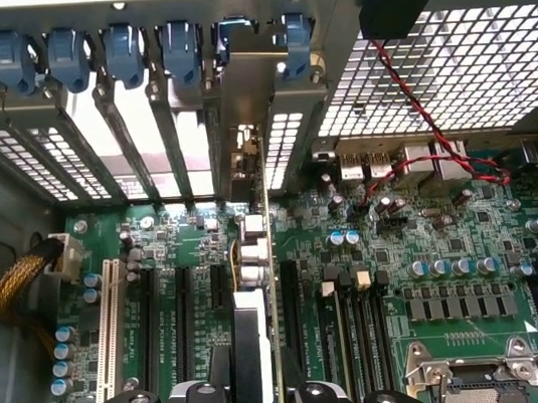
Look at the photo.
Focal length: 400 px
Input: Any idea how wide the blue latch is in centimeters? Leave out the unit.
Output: 1.2
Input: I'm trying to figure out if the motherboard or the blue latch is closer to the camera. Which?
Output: blue latch
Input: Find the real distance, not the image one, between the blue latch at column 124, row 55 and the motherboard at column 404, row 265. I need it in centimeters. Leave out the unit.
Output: 19.2
